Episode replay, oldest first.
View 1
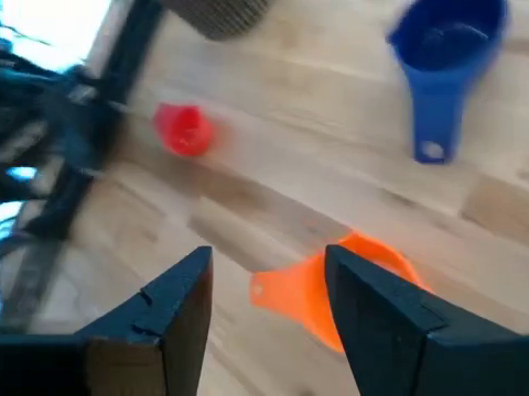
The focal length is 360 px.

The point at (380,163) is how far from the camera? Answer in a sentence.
It's about 327 millimetres away.
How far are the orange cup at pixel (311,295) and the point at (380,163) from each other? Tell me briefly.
About 134 millimetres, straight-line.
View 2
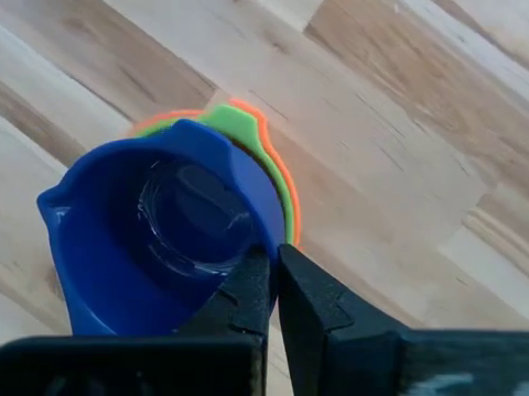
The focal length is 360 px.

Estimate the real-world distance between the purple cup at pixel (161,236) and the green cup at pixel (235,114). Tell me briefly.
58 millimetres
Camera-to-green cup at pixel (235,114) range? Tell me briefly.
132 millimetres.
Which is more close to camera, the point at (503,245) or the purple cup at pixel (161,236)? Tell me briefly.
Looks like the purple cup at pixel (161,236).
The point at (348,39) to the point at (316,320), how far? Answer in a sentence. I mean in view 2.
I'd say 151 millimetres.
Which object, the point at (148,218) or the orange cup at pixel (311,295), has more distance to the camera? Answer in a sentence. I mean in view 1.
The point at (148,218) sits farther back.
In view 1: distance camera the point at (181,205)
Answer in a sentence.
The depth is 440 millimetres.
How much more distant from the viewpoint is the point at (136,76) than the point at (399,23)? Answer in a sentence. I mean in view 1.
It's 248 millimetres deeper.
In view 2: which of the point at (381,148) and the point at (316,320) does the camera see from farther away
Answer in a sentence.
It would be the point at (381,148).
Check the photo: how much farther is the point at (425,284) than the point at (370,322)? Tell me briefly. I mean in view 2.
Just about 127 millimetres.
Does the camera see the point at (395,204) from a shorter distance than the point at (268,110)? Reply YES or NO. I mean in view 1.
YES
